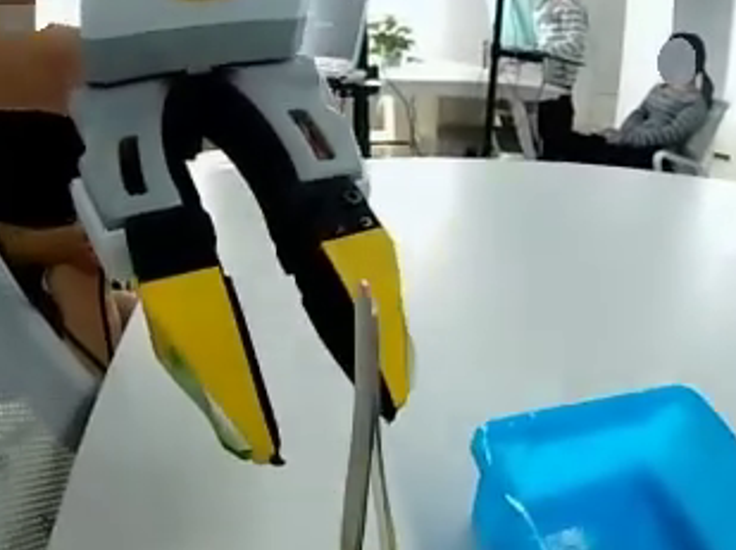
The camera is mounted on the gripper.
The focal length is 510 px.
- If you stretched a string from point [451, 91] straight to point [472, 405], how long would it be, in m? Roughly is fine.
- Around 2.12 metres.
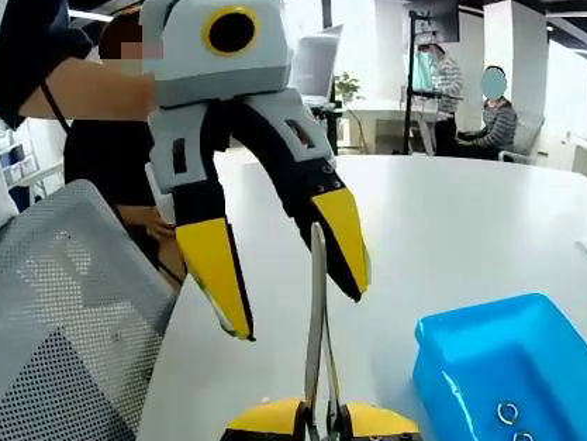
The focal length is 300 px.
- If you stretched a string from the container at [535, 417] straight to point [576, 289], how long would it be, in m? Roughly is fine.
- Around 0.21 metres.
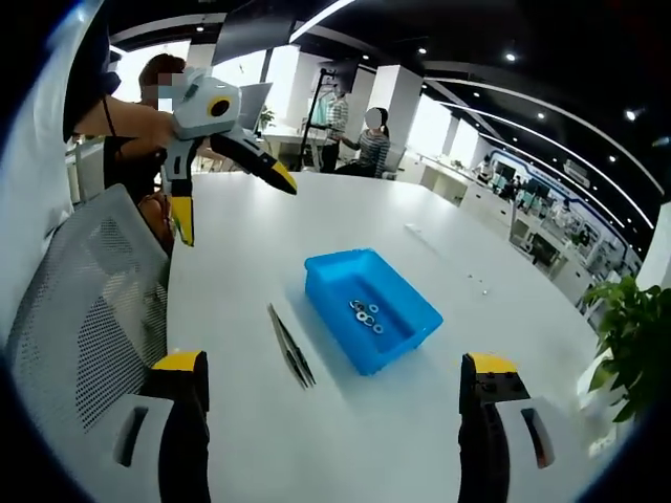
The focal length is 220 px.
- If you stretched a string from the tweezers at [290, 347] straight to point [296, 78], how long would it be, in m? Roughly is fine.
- Around 4.40 metres.
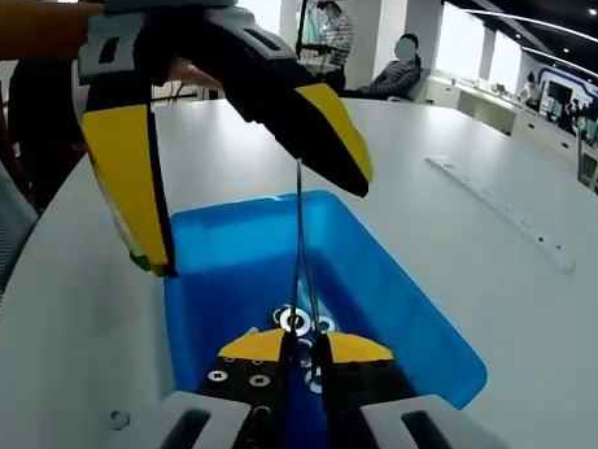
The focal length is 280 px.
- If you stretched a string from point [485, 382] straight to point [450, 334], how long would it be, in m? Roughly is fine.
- Around 0.03 metres.
